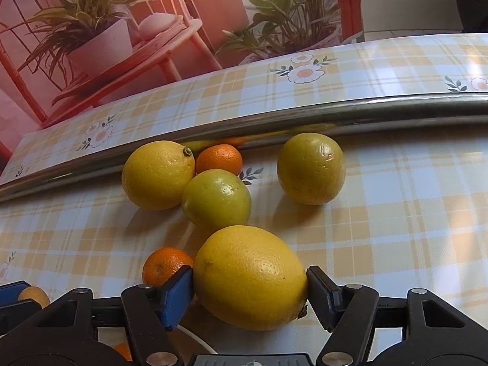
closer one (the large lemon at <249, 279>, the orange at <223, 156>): large lemon
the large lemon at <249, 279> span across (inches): 2.1
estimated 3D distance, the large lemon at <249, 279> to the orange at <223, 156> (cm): 11.9
